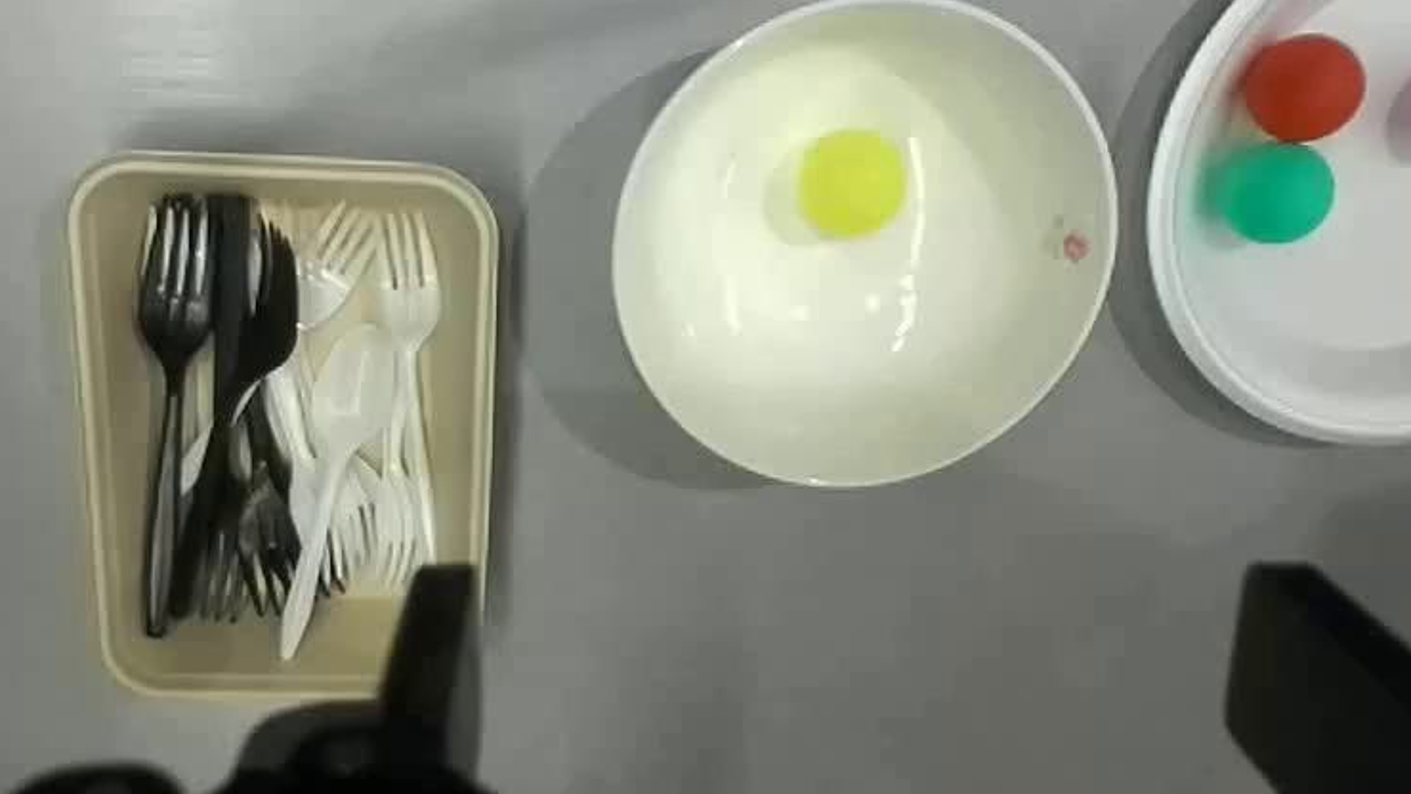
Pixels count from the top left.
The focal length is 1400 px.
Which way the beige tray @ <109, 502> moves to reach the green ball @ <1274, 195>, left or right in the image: right.
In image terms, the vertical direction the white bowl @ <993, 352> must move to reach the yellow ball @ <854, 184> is up.
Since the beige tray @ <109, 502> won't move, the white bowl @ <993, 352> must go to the left in the image to meet it.
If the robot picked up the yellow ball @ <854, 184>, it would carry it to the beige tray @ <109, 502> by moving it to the left in the frame.
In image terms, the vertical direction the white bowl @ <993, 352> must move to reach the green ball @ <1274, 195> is up.
